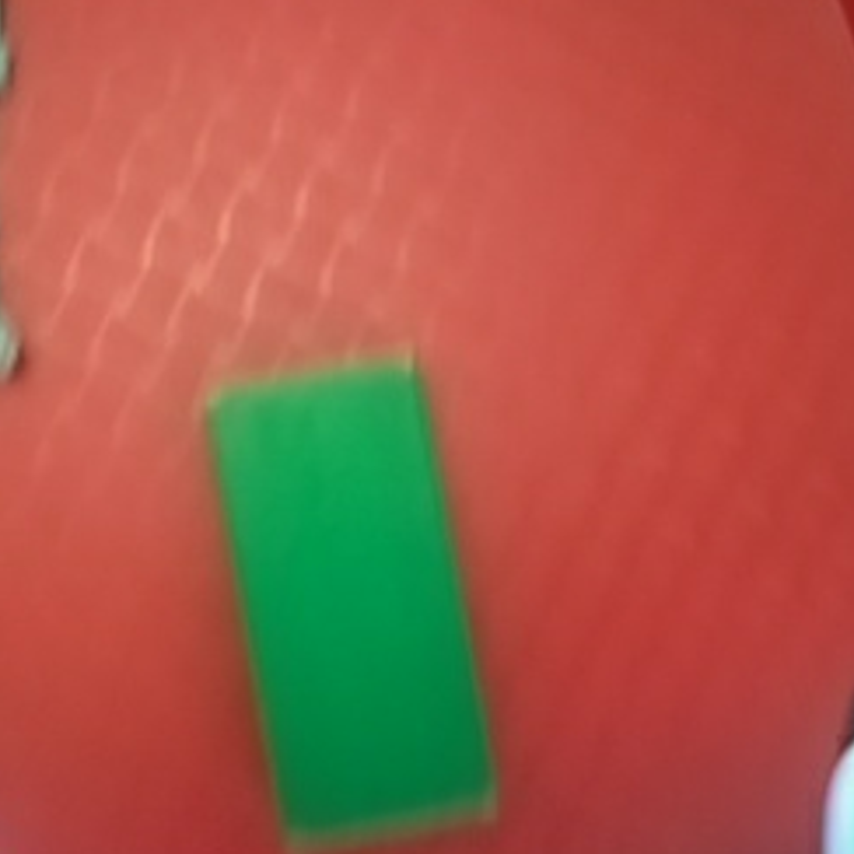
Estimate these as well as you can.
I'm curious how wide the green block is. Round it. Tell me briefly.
About 1 inch across.
